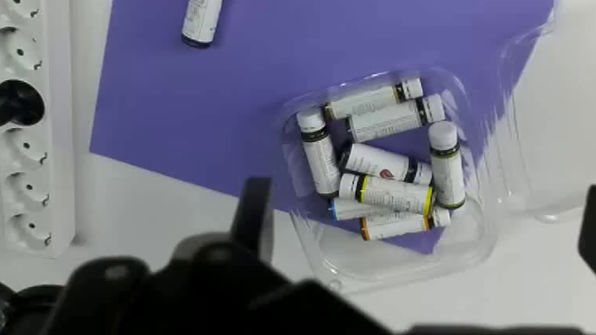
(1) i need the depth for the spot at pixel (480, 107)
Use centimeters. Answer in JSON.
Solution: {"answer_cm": 47.6}
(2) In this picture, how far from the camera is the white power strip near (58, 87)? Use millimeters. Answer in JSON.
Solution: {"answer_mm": 481}
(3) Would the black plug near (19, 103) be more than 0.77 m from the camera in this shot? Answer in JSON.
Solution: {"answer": false}
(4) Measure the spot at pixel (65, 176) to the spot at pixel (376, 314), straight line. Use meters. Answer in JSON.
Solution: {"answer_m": 0.326}
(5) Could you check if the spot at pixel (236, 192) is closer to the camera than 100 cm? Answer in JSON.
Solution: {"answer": true}
